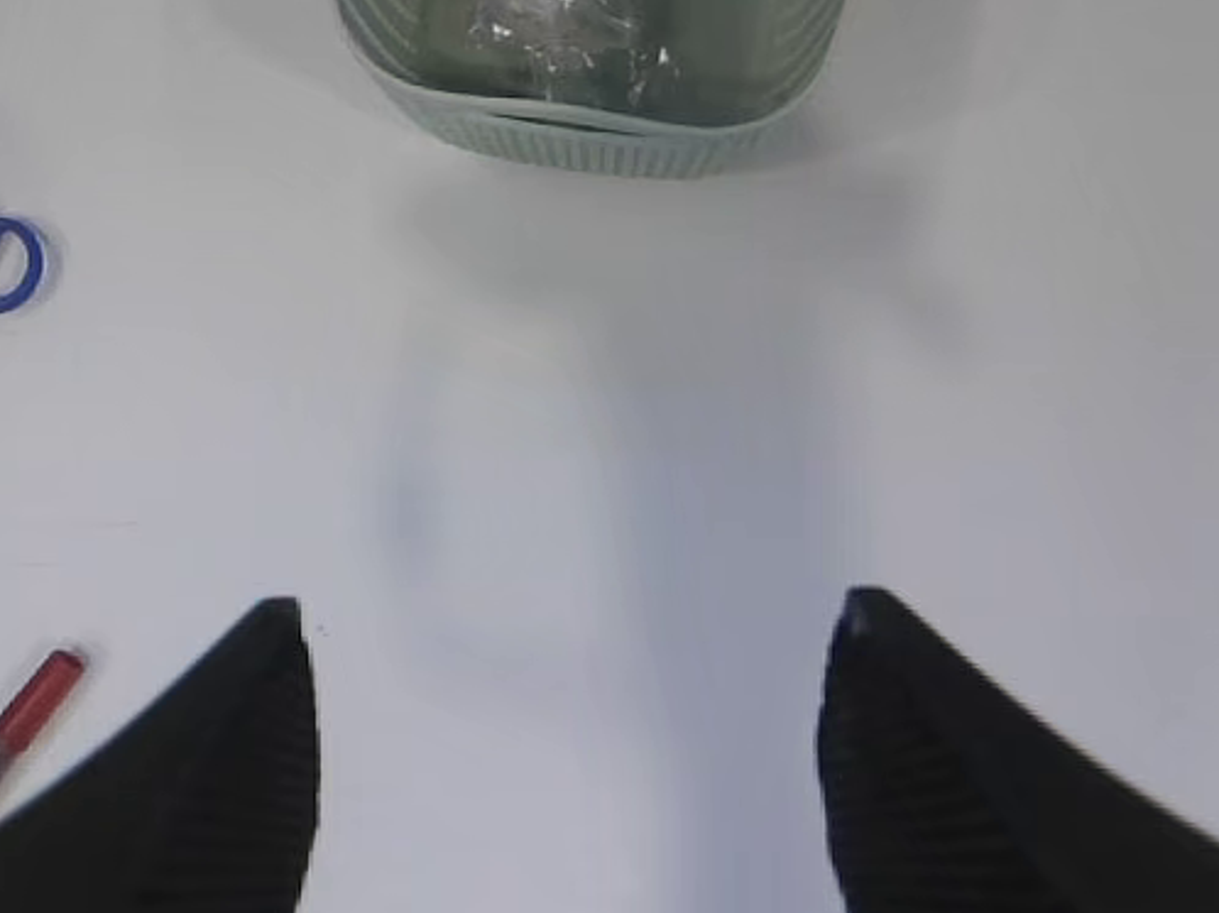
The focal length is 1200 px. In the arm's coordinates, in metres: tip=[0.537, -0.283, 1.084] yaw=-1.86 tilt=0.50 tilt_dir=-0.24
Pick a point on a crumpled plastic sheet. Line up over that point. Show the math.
Crumpled plastic sheet: pixel (564, 1)
Going straight down, the gripper lands at: (567, 507)
Offset right in the picture ≈ 0.000 m
Offset up in the picture ≈ 0.170 m
Picture right, in the arm's axes = (cos(yaw), sin(yaw)) = (cos(-1.86), sin(-1.86)) = (-0.285, -0.958)
Picture up, in the arm's axes = (-sin(yaw), cos(yaw)) = (0.958, -0.285)
Move = offset right × picture right + offset up × picture up = 0.000 × (-0.285, -0.958) + 0.170 × (0.958, -0.285) = (0.163, -0.048) m
New position = tip + move = (0.537, -0.283) + (0.163, -0.048) = (0.700, -0.331) m
Length of the move = √(0.163² + (-0.048)²) = 0.170 m
Lined up to begin with (within 0.02 m)? 0.170 ≥ 0.02, so no
